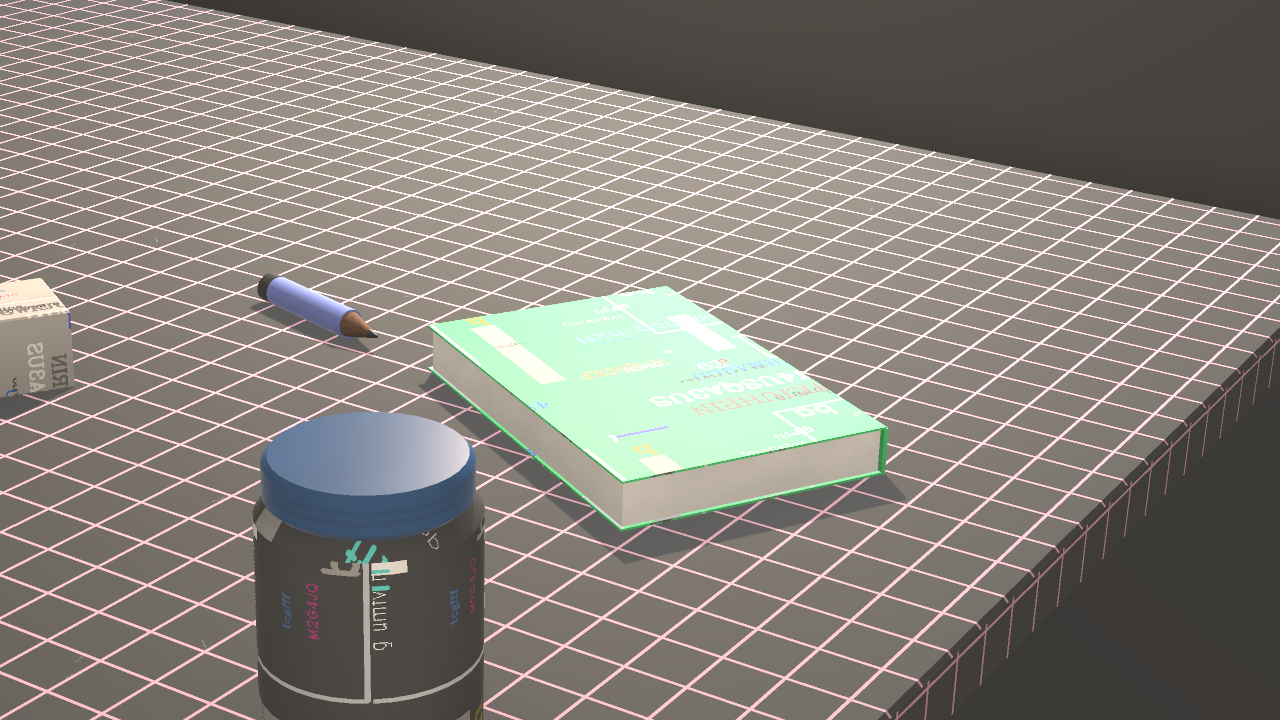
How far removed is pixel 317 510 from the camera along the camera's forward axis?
67.4 cm

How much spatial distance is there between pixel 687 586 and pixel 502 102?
0.662m

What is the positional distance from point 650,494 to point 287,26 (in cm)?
82.2

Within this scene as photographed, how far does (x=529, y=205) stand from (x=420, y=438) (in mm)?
558

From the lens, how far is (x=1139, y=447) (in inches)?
38.53

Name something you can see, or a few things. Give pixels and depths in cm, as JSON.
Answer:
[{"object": "marker", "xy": [313, 307], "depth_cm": 107.2}, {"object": "jar", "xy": [369, 572], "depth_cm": 67.7}]

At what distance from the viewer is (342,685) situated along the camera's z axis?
691mm

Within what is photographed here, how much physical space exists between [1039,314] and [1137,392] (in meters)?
0.101

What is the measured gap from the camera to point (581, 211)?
1252 mm

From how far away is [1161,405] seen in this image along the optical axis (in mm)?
1023

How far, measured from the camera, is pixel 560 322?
1.034 metres

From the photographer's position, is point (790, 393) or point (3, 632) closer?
point (3, 632)

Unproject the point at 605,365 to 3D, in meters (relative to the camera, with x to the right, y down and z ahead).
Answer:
(-0.015, 0.002, 0.988)

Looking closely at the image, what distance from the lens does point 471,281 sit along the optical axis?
3.750 ft

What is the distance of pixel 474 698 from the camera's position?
28.36 inches

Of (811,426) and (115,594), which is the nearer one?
(115,594)

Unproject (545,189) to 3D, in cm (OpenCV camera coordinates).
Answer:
(-5.4, -9.7, 128.6)

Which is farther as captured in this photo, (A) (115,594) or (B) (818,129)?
(B) (818,129)
